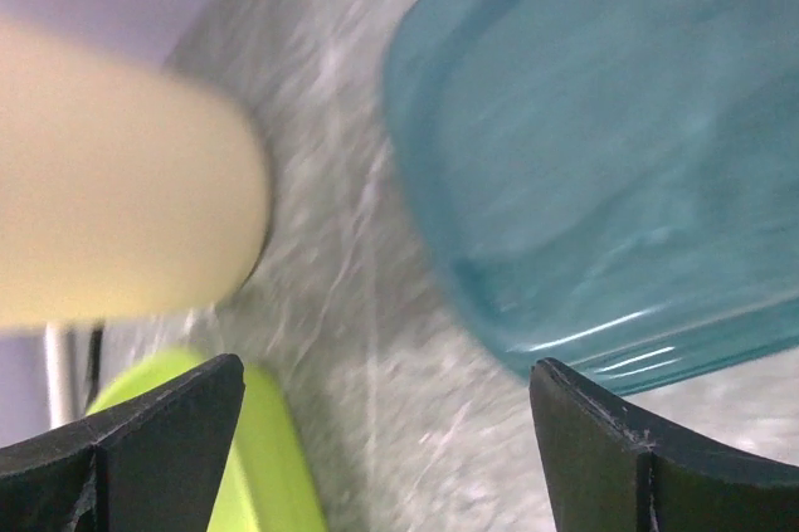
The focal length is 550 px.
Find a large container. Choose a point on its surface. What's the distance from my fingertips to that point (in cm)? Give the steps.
Where the fingertips would meet: at (386, 368), depth ≈ 14.9 cm
Large container: at (77, 195), depth ≈ 34.0 cm
Ahead = object depth − fingertip depth = 34.0 − 14.9 = 19.1 cm
Right of the fingertips ≈ -20.2 cm
Down from the fingertips ≈ -8.4 cm
Total distance = √(ahead² + right² + down²) = √(19.1² + (-20.2)² + (-8.4)²) = 29.0 cm
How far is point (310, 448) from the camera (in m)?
0.456
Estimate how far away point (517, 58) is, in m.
0.332
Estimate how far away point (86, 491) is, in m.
0.077
